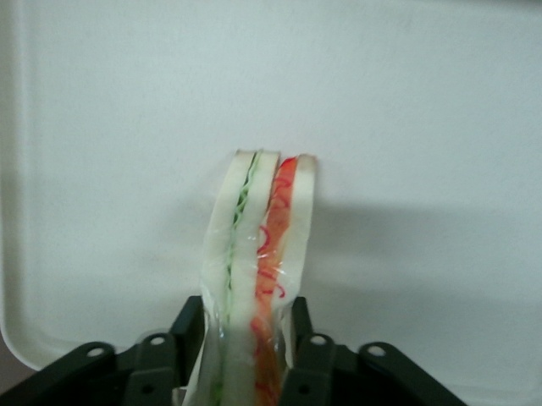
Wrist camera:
Distance of the point at column 416, row 296 from the lens, in cm? Round it. Say it as you would aloud.
Answer:
twenty-one centimetres
Where along the depth axis is the point at column 467, row 277, counting from the camera, in cm? Round it. Say it as you would aloud.
Answer:
twenty-one centimetres
Looking at this photo, what's the depth of the point at column 323, row 188, in cm? Round it. Say it as you would aloud.
Answer:
twenty centimetres
